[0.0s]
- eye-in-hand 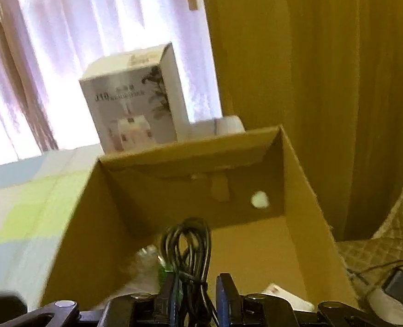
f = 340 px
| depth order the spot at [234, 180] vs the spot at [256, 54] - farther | the spot at [256, 54] |
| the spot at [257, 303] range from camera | 0.09 metres |
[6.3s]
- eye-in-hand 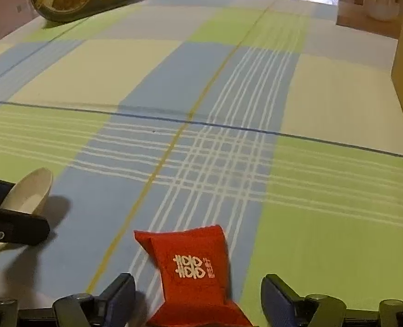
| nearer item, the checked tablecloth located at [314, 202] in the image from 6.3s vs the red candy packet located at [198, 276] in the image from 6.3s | the red candy packet |
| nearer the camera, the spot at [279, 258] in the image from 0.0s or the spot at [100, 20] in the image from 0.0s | the spot at [279, 258] in the image from 0.0s |
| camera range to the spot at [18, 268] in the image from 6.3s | 0.17 metres |
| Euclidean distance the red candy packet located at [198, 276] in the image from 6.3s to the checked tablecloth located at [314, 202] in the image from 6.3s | 0.11 metres |
